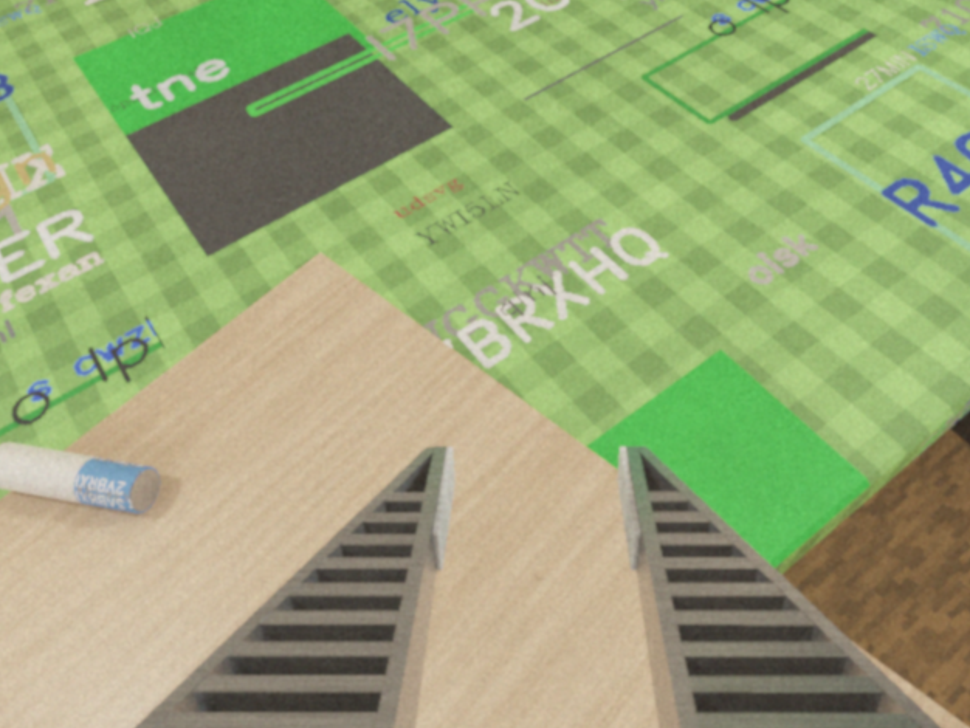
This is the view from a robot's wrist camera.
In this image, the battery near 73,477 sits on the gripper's left.
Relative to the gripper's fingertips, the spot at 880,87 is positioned 14.8 centimeters to the right, 2.4 centimeters up and 23.0 centimeters forward.
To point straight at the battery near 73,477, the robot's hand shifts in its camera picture down.
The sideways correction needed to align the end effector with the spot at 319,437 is 6.9 centimeters to the left.
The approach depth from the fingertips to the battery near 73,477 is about 6.7 centimeters.
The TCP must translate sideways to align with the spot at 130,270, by 15.7 centimeters to the left.
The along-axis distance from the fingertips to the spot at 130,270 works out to 16.1 centimeters.
